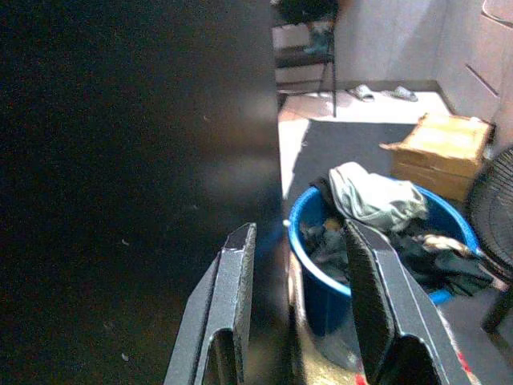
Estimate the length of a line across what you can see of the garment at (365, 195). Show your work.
True size ≈ 19.7 cm
Opposite edges: (329, 183), (425, 217)
Apparent size = √((425 − 329)² + (217 − 183)²) = 102 px
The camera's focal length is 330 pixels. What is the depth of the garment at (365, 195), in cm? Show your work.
Distance = focal length × true size / apparent size = 330 × 19.7 / 102 = 63.7 cm
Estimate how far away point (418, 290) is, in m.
0.074
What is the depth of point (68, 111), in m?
0.104
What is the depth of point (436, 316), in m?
0.069
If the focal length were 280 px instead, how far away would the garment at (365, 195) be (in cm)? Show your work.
Distance = focal length × true size / apparent size = 280 × 19.7 / 102 = 54.1 cm
